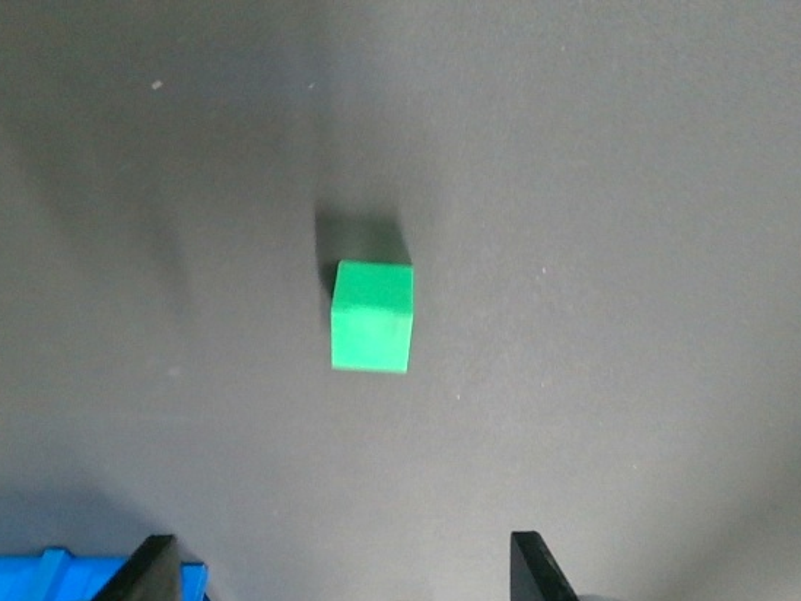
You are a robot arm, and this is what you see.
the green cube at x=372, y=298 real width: 1.3 inches
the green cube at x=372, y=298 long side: 1.9 inches
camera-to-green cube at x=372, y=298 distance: 9.6 inches
